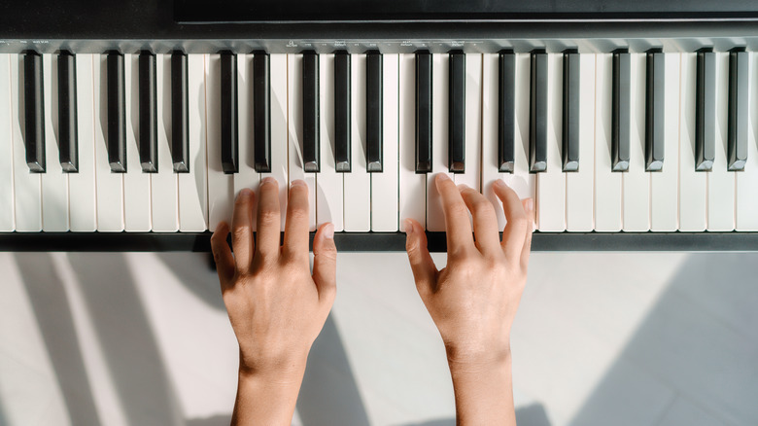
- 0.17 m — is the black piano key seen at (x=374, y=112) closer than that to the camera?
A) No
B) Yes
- A
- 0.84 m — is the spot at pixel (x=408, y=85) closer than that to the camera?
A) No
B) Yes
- B
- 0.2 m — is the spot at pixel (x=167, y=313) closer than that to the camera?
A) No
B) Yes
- A
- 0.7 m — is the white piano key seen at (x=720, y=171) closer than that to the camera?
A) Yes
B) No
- A
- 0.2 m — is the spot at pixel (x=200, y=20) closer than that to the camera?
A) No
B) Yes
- A
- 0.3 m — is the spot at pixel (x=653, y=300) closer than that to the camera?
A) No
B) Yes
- A
